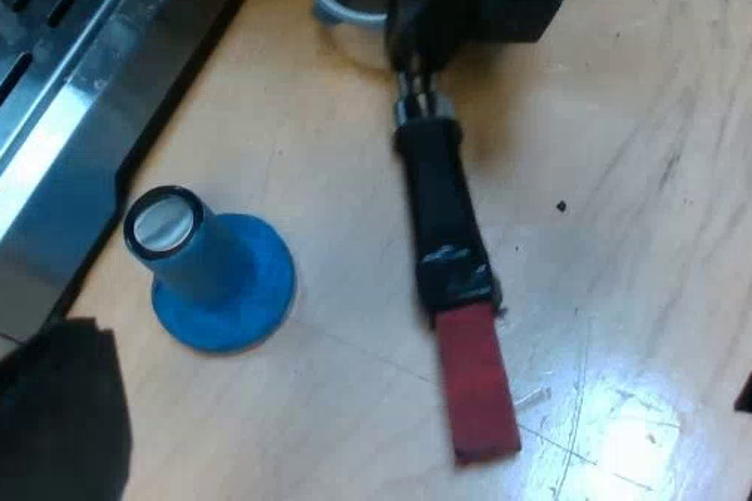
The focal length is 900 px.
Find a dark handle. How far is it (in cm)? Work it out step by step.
Pixel: (455, 277)
Opposite edges: (430, 118), (460, 305)
Apparent size = √((460 − 430)² + (305 − 118)²) = 189 px
Real size ≈ 6.7 cm
Depth = focal length × real size ÷ apparent size = 900 × 6.7 ÷ 189 = 31.9 cm
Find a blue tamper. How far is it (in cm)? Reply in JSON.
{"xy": [223, 269], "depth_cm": 29.3}
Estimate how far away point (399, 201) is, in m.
0.34
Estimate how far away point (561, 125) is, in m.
0.34
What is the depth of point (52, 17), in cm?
31.9
